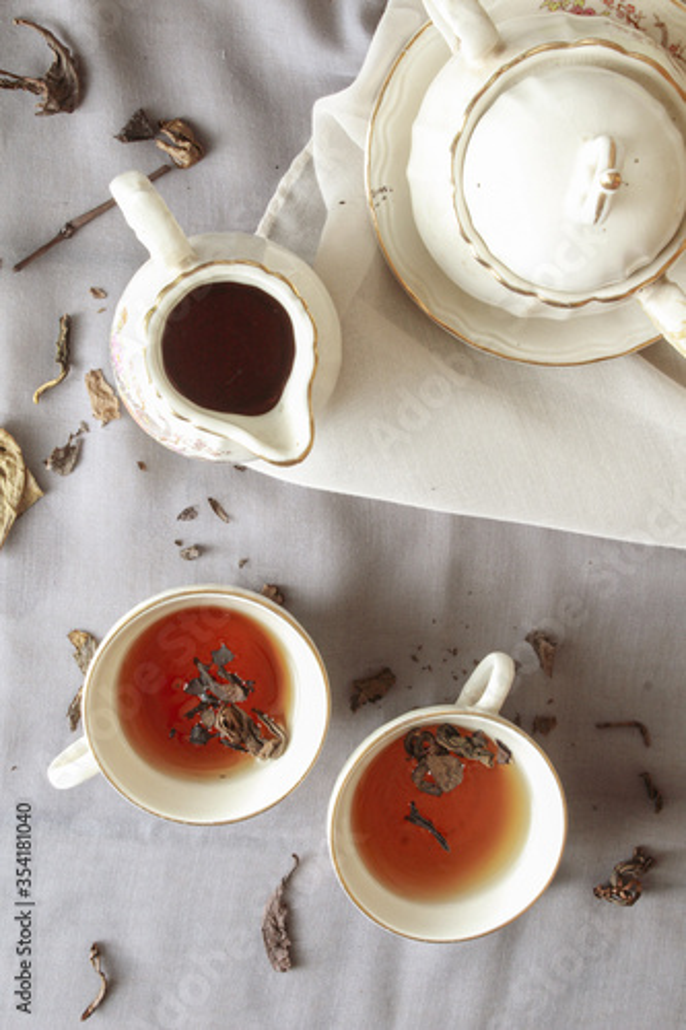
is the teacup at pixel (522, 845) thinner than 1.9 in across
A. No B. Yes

A

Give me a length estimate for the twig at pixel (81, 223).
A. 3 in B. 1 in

A

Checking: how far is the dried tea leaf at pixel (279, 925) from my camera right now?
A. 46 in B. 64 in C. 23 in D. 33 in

C

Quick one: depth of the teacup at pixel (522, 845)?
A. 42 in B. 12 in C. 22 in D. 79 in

C

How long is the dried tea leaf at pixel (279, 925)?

2 in

